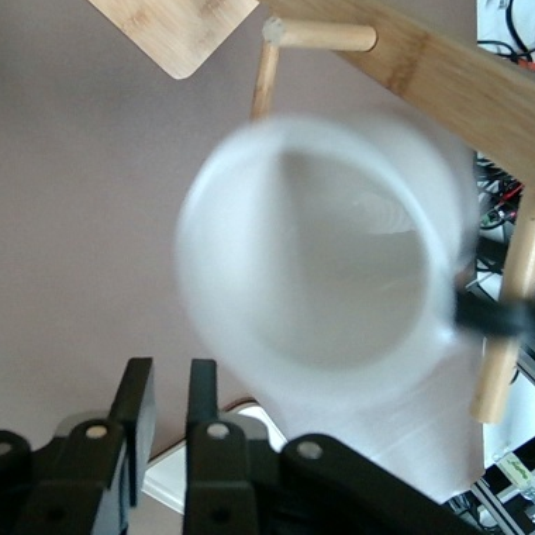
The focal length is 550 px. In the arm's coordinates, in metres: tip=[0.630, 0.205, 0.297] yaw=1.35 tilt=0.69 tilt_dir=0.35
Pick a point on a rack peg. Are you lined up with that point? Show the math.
Rack peg: at (323, 35)
Where the gripper would land if it went straight down: (14, 58)
Offset right in the image: about 0.088 m
Offset up in the image: about 0.078 m
Image right, in the arm's axes = (cos(yaw), sin(yaw)) = (cos(1.35), sin(1.35)) = (0.219, 0.976)
Image up, in the arm's axes = (-sin(yaw), cos(yaw)) = (-0.976, 0.219)
Move = offset right * image right + offset up * image up = 0.088 * (0.219, 0.976) + 0.078 * (-0.976, 0.219) = (-0.057, 0.103) m
Target = tip + move = (0.630, 0.205) + (-0.057, 0.103) = (0.573, 0.308) m
Distance to move = sqrt((-0.057)^2 + 0.103^2) = 0.118 m
Lined up (within 0.02 m)? 0.118 >= 0.02, so no
